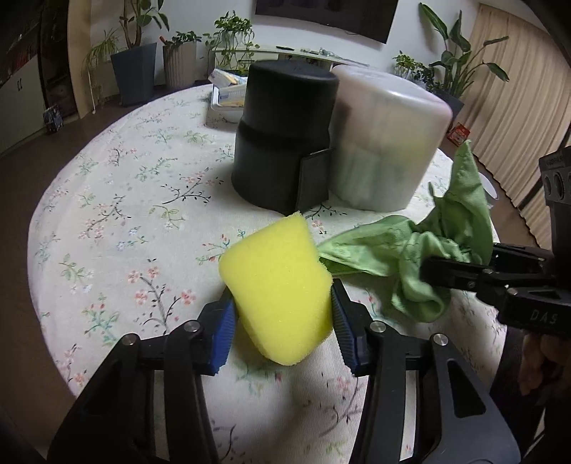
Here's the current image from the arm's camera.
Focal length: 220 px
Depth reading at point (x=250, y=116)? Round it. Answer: 15 centimetres
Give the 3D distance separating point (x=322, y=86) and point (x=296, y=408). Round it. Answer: 20 centimetres
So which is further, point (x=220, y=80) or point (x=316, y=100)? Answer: Point (x=220, y=80)
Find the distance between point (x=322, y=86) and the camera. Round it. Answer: 12 centimetres
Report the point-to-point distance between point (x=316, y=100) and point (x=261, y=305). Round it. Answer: 13 centimetres
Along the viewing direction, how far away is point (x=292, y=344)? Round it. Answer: 9 centimetres
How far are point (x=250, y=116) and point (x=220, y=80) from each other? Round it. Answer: 24 centimetres
